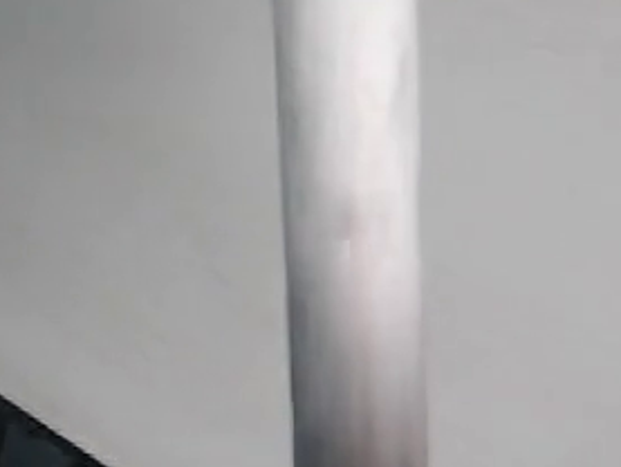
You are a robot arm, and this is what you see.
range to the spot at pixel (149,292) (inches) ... 11.0
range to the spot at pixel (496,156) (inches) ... 8.9
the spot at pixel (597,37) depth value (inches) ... 8.3
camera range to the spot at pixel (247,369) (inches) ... 10.5
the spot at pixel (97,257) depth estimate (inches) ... 11.3
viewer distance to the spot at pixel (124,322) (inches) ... 11.2
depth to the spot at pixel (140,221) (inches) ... 11.0
